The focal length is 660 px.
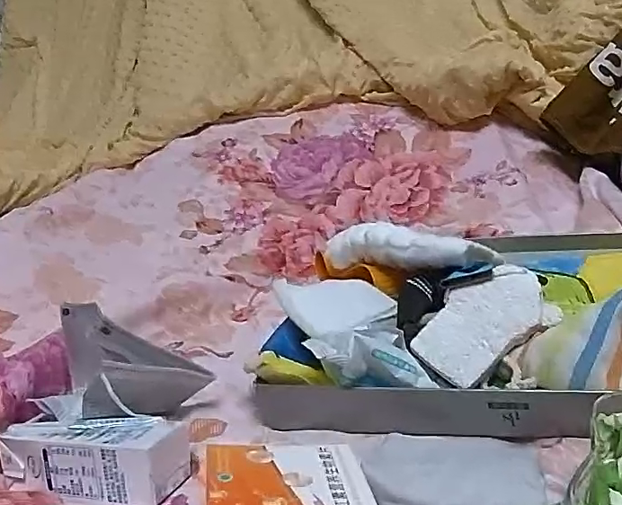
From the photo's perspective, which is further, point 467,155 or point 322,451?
point 467,155

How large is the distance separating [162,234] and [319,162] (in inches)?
8.73

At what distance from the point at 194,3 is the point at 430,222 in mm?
573

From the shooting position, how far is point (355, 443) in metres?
0.383

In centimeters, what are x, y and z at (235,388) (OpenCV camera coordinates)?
(-5.3, 9.5, 46.3)

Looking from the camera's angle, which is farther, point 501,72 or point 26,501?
point 501,72

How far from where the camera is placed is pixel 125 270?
0.671 m

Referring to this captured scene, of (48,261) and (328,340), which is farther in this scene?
(48,261)

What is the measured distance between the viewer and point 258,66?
0.942 m

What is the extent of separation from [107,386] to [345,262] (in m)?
0.206

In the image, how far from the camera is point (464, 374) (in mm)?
402

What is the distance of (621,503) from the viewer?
233 millimetres

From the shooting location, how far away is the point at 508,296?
16.69 inches

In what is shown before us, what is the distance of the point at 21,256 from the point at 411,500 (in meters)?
0.465

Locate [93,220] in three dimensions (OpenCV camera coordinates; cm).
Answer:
(-24.9, -4.4, 74.2)

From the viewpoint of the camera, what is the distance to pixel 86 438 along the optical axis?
14.02 inches

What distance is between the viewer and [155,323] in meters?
0.553

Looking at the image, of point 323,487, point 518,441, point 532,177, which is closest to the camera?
point 323,487

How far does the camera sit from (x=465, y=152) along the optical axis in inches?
32.13

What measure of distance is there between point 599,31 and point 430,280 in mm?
534

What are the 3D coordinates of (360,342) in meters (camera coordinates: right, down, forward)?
(0.029, 0.053, 0.388)

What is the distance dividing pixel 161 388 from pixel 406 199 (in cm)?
44.5

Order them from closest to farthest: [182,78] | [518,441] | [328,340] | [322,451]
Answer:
[322,451] < [518,441] < [328,340] < [182,78]
